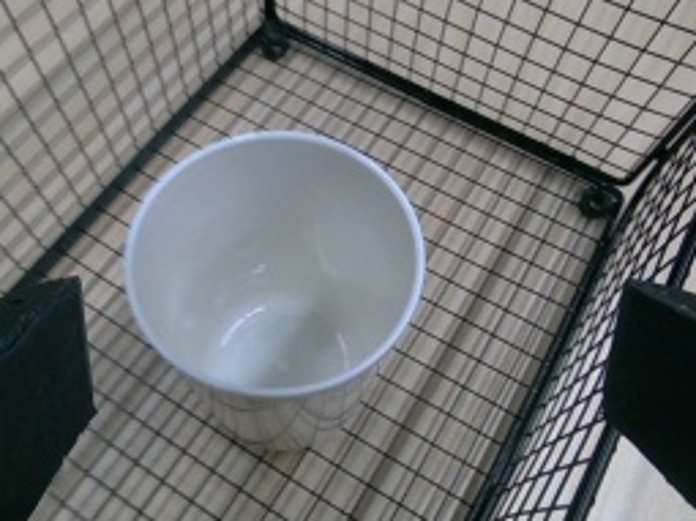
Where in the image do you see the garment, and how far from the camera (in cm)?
not in this picture
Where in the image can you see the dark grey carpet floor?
dark grey carpet floor not found
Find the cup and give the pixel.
(277, 276)
